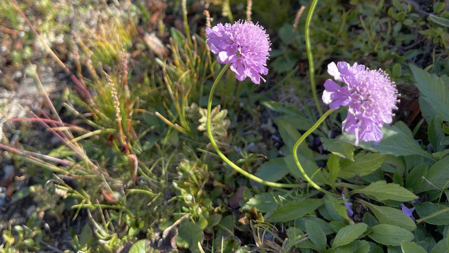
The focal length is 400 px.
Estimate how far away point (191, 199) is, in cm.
22.4
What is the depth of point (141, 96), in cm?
27.7
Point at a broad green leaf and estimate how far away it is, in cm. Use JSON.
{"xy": [390, 142], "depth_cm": 21.0}
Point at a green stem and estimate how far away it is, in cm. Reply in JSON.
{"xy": [223, 155], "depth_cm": 19.4}
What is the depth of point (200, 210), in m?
0.22
